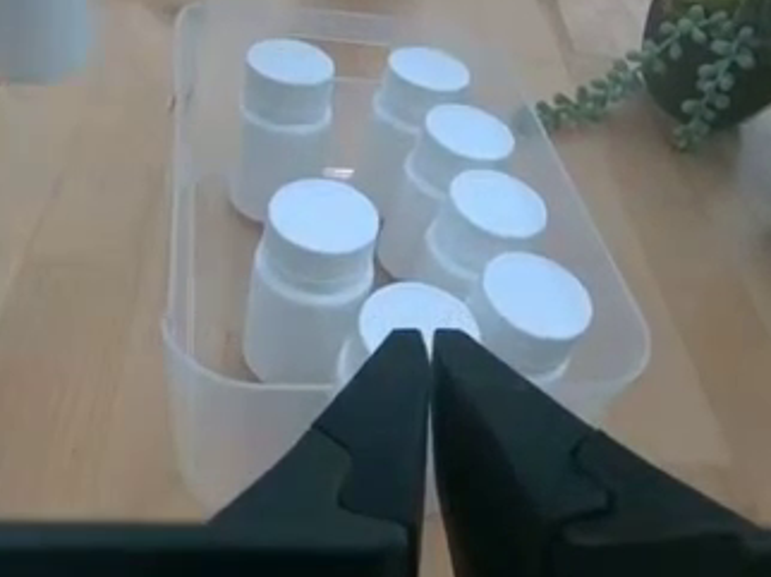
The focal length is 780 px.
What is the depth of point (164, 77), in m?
0.42
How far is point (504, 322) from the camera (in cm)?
22.6
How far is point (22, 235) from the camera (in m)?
0.31
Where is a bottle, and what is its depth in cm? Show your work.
Position in the image: (288, 73)
Endpoints: (239, 126), (332, 137)
Apparent span = sqrt((332 - 239)^2 + (137 - 126)^2) = 94 px
Physical span ≈ 3.8 cm
Depth = focal length * physical span / apparent span = 780 * 3.8 / 94 = 31.5 cm
